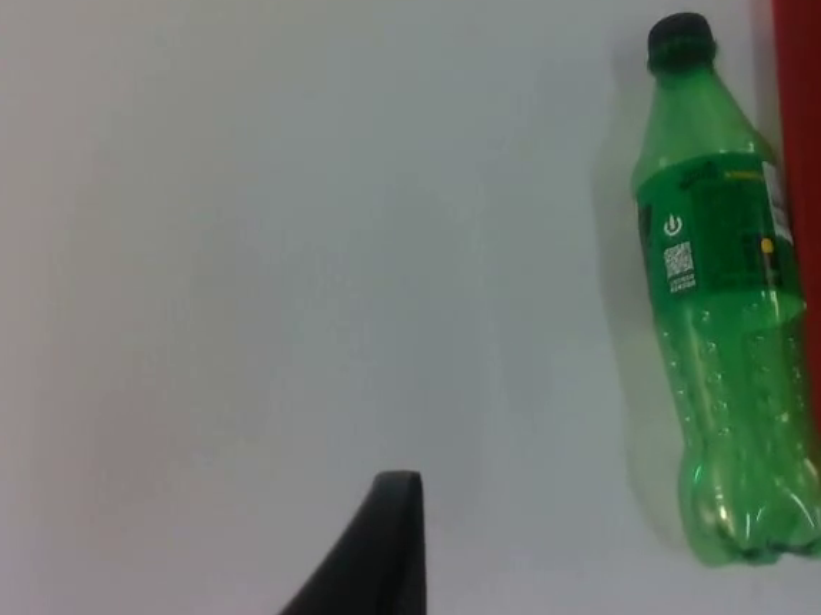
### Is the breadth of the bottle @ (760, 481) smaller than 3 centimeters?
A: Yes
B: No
B

